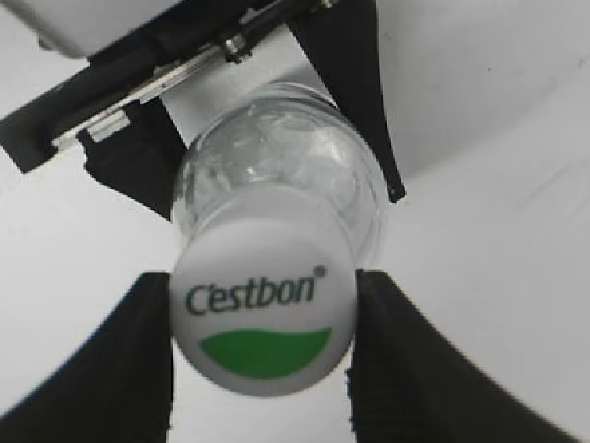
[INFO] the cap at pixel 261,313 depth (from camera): 10.2 cm
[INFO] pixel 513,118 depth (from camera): 26.8 cm
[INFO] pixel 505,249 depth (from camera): 28.2 cm
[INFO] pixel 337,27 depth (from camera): 19.2 cm
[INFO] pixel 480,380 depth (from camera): 8.5 cm
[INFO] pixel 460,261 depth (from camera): 28.4 cm
